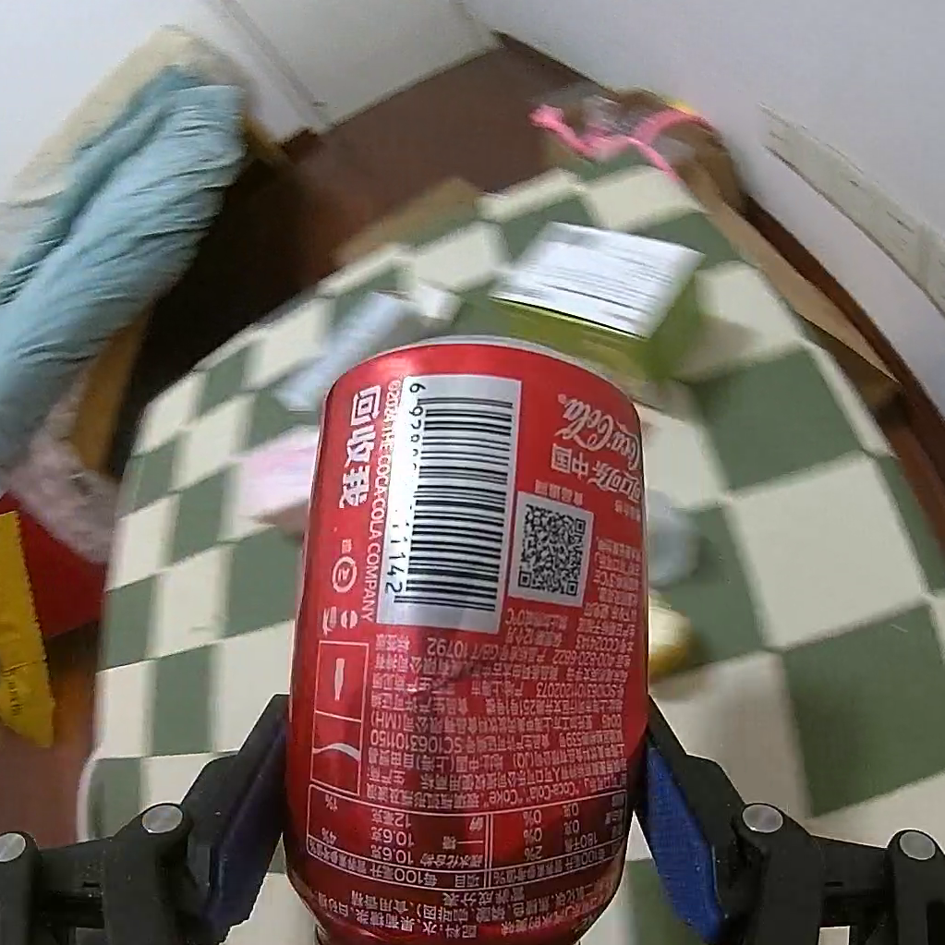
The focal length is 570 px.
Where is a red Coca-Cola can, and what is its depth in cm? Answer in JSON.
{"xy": [472, 698], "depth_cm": 7.8}
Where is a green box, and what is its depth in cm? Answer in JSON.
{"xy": [611, 298], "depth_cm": 24.6}
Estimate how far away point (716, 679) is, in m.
0.222
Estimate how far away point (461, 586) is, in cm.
8.1
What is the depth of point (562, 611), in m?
0.084
